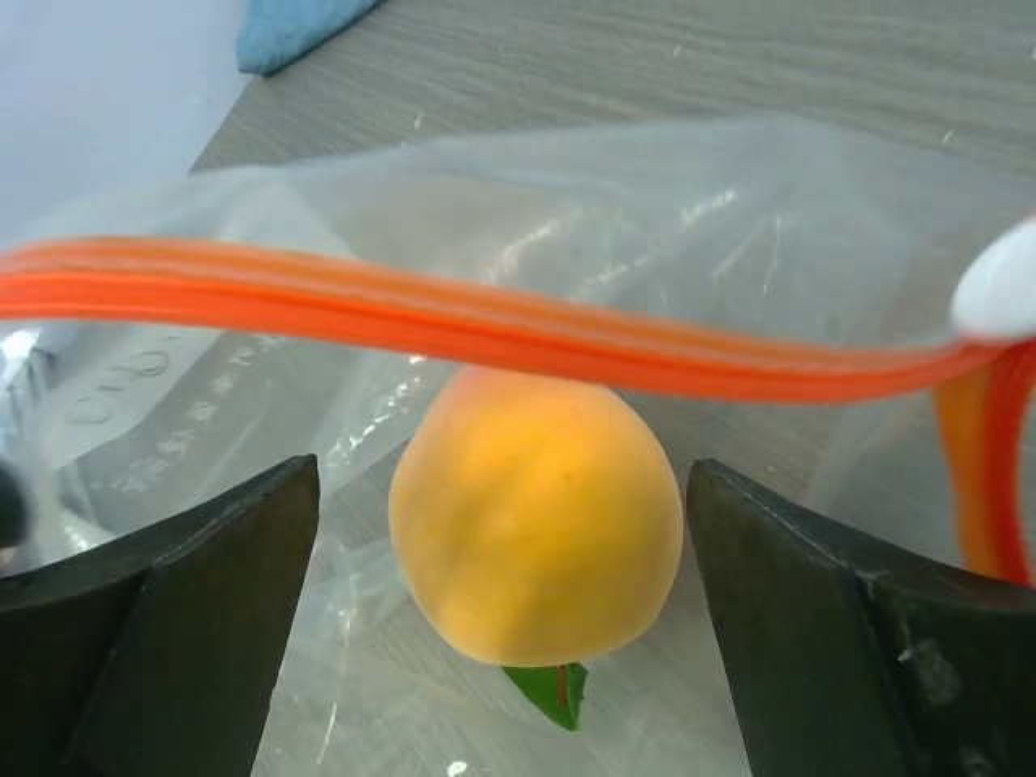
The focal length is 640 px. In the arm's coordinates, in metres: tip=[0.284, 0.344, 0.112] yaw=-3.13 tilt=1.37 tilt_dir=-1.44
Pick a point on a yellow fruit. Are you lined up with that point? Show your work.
Yellow fruit: at (538, 517)
Spot straight below the gripper: (499, 471)
Offset right in the picture ≈ 0.008 m
Offset up in the picture ≈ -0.011 m
Picture right, in the arm's axes = (cos(yaw), sin(yaw)) = (cos(-3.13), sin(-3.13)) = (-1.000, -0.012)
Picture up, in the arm's axes = (-sin(yaw), cos(yaw)) = (0.012, -1.000)
Move = offset right × picture right + offset up × picture up = 0.008 × (-1.000, -0.012) + (-0.011) × (0.012, -1.000) = (-0.008, 0.011) m
Target = tip + move = (0.284, 0.344) + (-0.008, 0.011) = (0.276, 0.355) m
Distance to move = √((-0.008)² + 0.011²) = 0.014 m
Lined up (within 0.02 m)? 0.014 < 0.02, so yes
